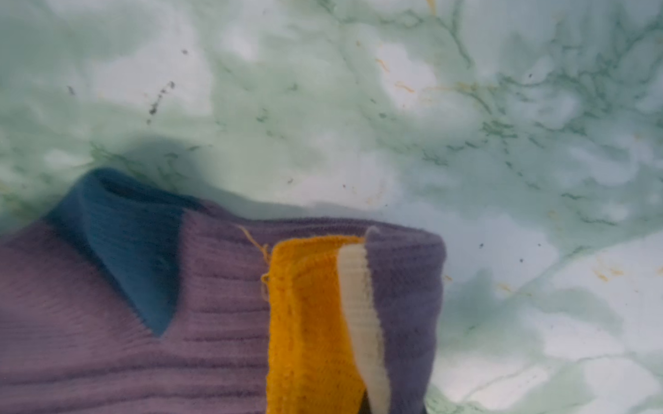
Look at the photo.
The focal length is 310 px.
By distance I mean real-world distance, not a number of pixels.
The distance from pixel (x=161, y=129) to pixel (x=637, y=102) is 6.6 inches.
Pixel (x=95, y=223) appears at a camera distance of 4.0 inches.
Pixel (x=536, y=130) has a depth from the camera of 4.0 inches.
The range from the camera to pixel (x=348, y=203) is 4.4 inches.
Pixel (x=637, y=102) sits 3.9 inches from the camera.
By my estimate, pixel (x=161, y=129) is 4.4 inches from the camera.
